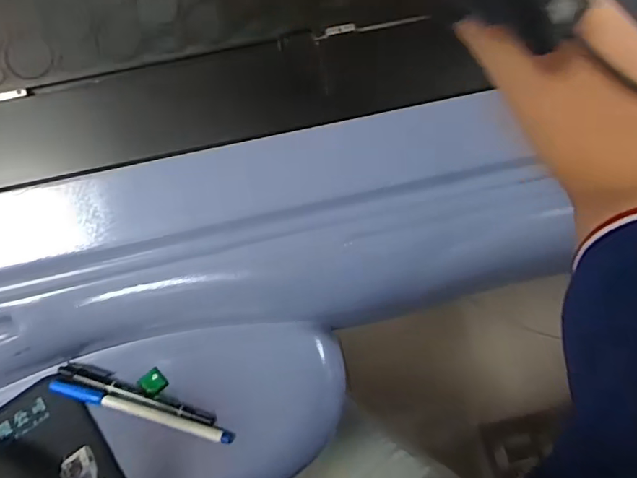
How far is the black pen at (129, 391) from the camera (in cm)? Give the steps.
Edge pixels: (59, 367), (216, 417)
Real span across the view ≈ 14.0 cm
Span in the image = √((216 − 59)² + (417 − 367)²) = 165 px
Focal length ≈ 510 px
Distance = focal length × real span ÷ span in the image = 510 × 14.0 ÷ 165 = 43.3 cm
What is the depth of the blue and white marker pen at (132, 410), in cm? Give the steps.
Edge pixels: (49, 383), (233, 439)
Real span across the view ≈ 16.1 cm
Span in the image = √((233 − 49)² + (439 − 383)²) = 192 px
Distance = focal length × real span ÷ span in the image = 510 × 16.1 ÷ 192 = 42.8 cm
